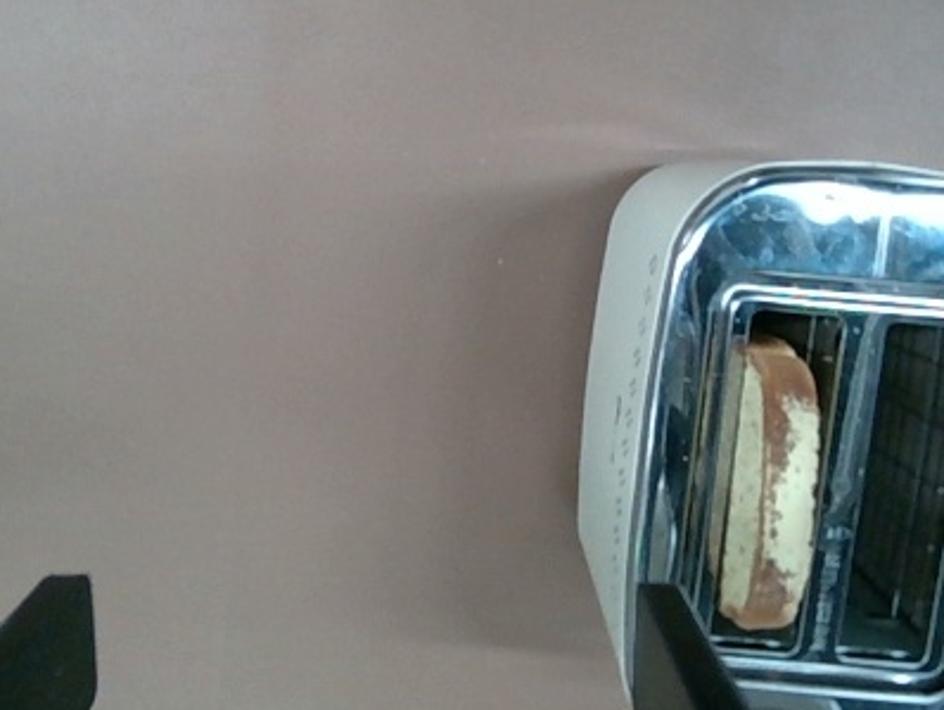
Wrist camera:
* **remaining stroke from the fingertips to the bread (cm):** 14.2
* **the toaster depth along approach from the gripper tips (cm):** 18.3
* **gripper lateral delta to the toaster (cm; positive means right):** +19.0
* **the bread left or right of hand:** right
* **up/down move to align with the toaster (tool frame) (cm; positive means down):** -3.3
